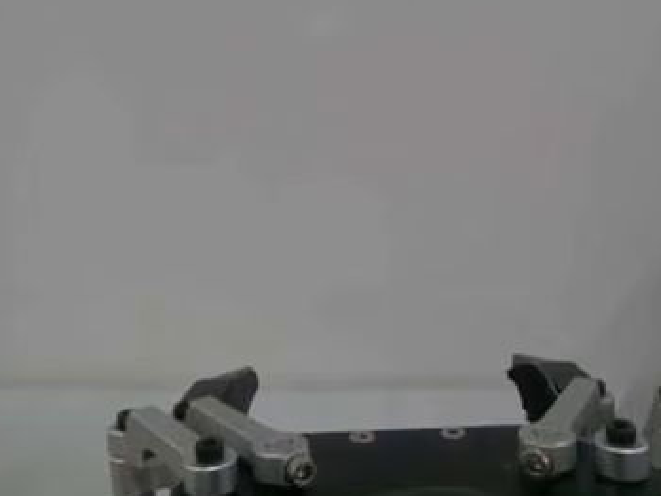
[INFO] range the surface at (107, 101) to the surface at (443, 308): 36.9 cm
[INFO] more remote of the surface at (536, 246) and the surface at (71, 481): the surface at (536, 246)
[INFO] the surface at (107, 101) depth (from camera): 58.1 cm
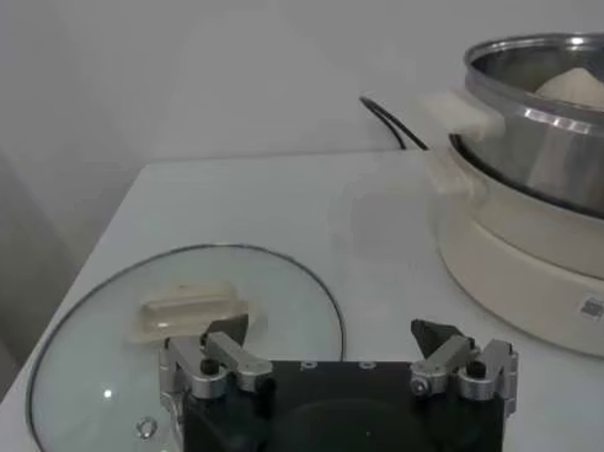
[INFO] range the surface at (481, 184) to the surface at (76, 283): 43.5 cm
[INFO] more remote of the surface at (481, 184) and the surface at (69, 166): the surface at (69, 166)
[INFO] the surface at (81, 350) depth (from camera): 37.3 cm
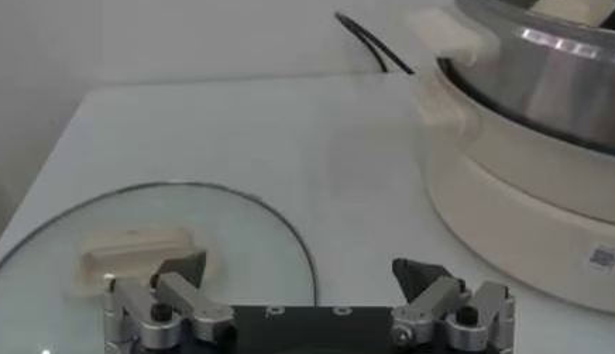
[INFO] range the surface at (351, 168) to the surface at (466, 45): 23.0 cm
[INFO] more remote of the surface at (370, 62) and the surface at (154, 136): the surface at (370, 62)
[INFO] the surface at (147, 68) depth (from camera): 66.3 cm
